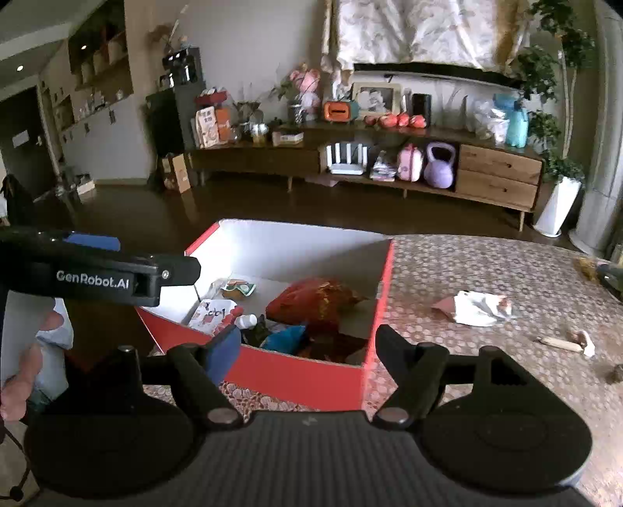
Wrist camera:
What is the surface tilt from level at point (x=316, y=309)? 38 degrees.
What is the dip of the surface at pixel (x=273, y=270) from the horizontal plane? 84 degrees.
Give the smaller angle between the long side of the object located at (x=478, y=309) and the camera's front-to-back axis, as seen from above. 77 degrees.
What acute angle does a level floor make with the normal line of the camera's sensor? 35 degrees.
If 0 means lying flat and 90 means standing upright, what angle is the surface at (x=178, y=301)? 90 degrees.
